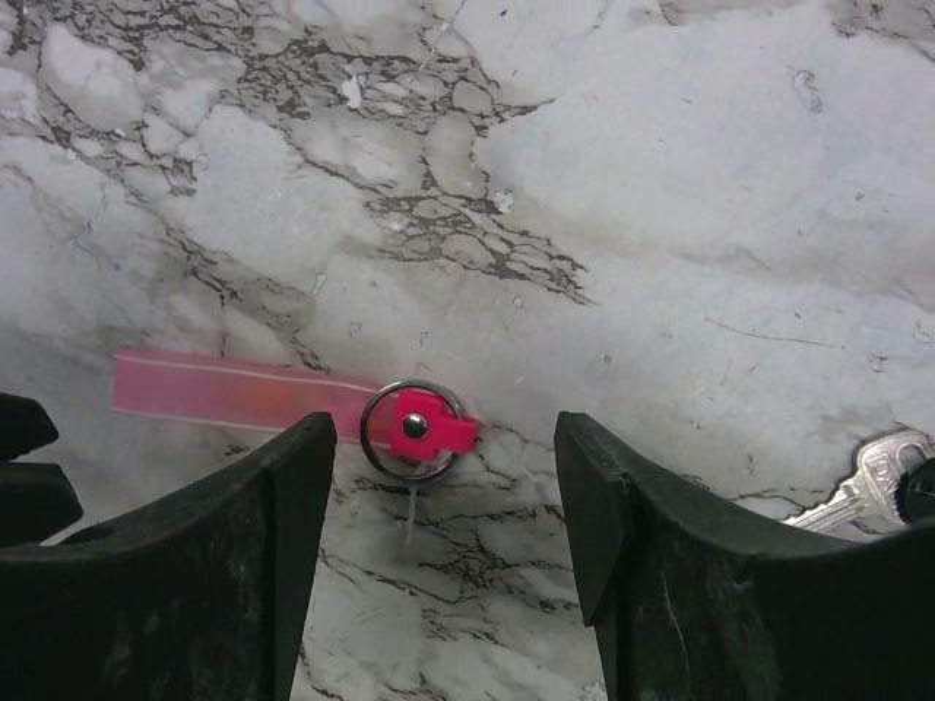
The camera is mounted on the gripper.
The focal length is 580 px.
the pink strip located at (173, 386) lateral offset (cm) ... 8.1 left
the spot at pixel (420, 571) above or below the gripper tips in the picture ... below
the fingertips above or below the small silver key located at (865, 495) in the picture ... above
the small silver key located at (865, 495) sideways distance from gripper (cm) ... 11.6 right
